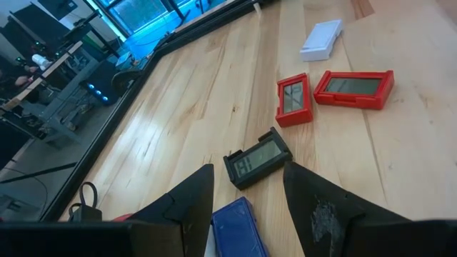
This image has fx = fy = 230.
**Could you tell me how far to the left or right the black clock is from the fingers? Use a full sentence.**
Measured sideways from the fingers, the position of the black clock is 1.0 cm right.

**Looking at the image, how far left or right of the fingertips is the black display at pixel x=341, y=85? Use a full sentence.**
The TCP must translate sideways to align with the black display at pixel x=341, y=85, by 10.0 cm right.

**Along the line the hand is pointing, how far ahead of the fingertips does the dark blue block lie? Use a full sentence.**
Moving straight along its axis, the tool tip reaches the level of the dark blue block after 4.2 cm.

